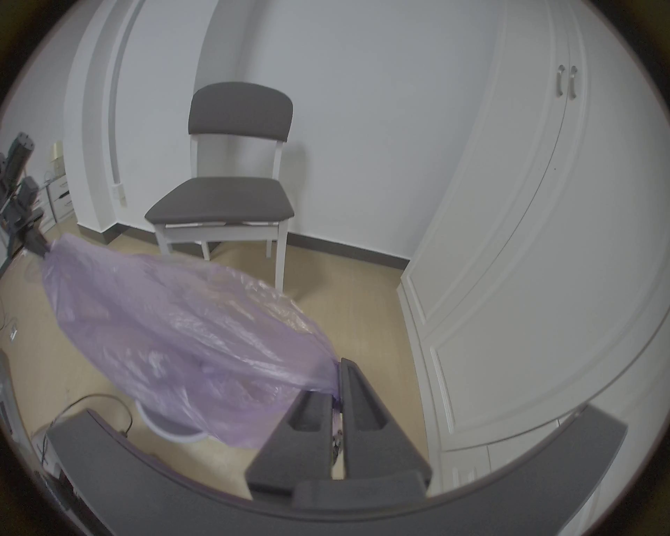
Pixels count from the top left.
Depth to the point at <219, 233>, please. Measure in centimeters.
41.9 centimeters or so.
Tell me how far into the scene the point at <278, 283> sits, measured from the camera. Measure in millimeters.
Looks like 615 millimeters.
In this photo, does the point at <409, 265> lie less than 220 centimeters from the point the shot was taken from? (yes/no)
Yes.
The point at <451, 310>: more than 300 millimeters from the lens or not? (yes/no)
Yes.
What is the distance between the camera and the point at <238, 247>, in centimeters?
The camera is 96.5 centimeters from the point at <238, 247>.
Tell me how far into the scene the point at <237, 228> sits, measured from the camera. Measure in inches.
17.0 inches.
